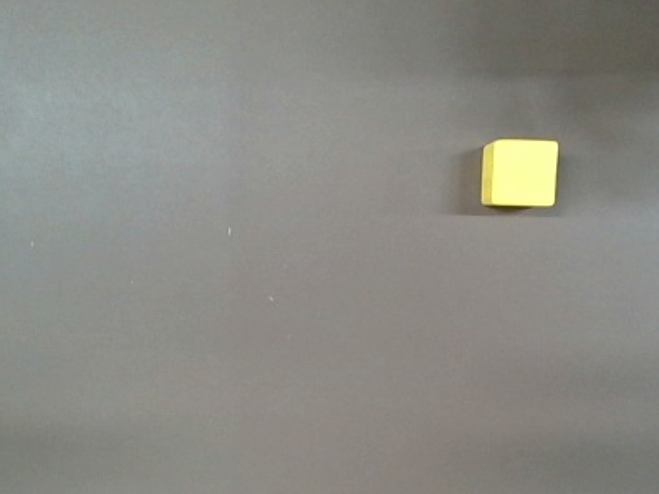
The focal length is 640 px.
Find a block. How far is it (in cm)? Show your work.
Pixel: (519, 169)
Edge pixels: (482, 173), (555, 173)
Size in the image = 555 - 482 = 73 px
Physical size ~ 5.6 cm
Distance from the camera = focal length * physical size / size in the image = 640 * 5.6 / 73 = 49.1 cm
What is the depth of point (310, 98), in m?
0.53
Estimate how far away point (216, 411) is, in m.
0.58
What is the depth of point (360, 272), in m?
0.56
